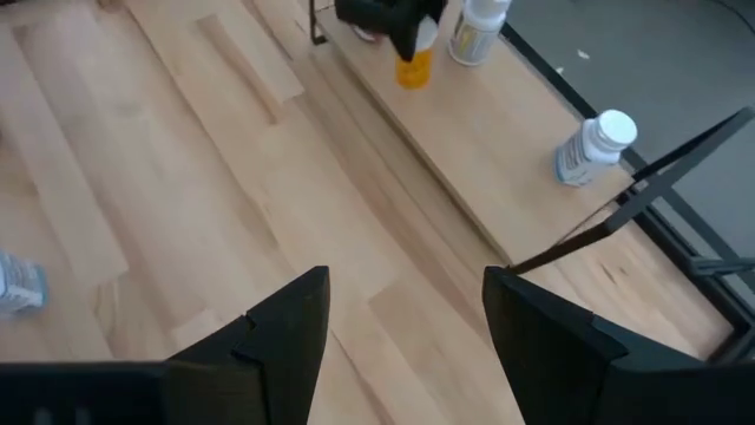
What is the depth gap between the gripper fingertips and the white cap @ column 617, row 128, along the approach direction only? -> 11.0 in.
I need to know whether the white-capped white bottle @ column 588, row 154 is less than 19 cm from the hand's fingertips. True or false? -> False.
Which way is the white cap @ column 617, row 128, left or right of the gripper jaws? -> Right.
